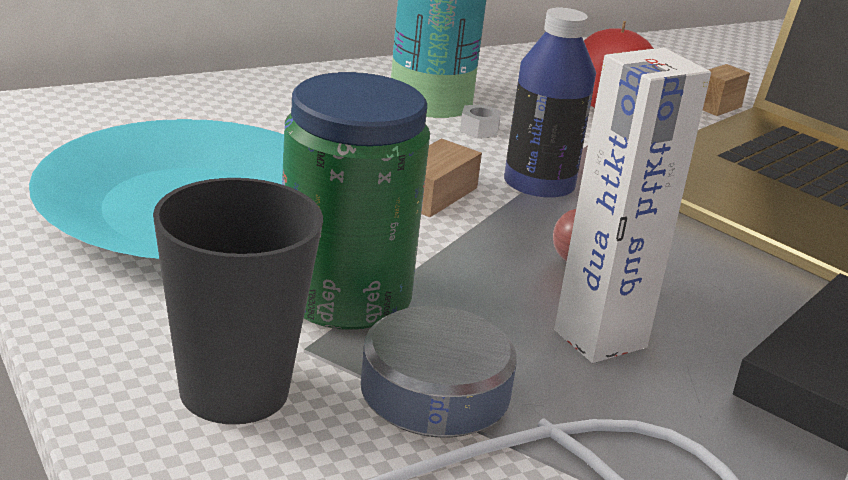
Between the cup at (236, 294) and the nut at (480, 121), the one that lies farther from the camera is the nut.
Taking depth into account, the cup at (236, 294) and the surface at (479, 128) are 45.2 centimeters apart.
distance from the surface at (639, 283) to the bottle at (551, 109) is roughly 21.4 centimeters
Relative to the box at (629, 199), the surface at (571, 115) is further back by 21.6 centimeters.
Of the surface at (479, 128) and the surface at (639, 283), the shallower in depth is the surface at (639, 283).
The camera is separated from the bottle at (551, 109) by 86.1 centimeters.
